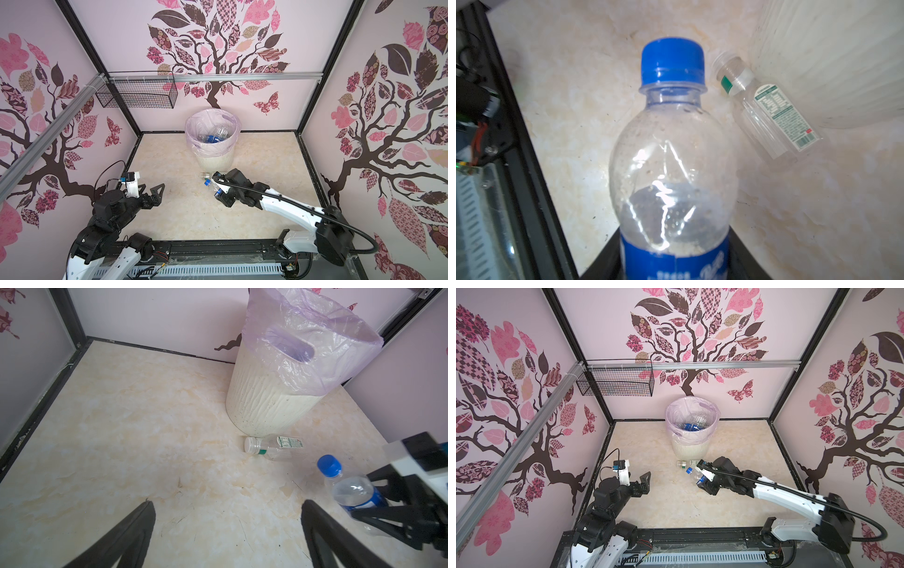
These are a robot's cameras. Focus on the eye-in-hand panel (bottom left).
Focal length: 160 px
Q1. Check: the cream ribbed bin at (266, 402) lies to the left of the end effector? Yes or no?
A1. no

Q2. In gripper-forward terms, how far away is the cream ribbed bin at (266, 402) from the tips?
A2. 10.5 inches

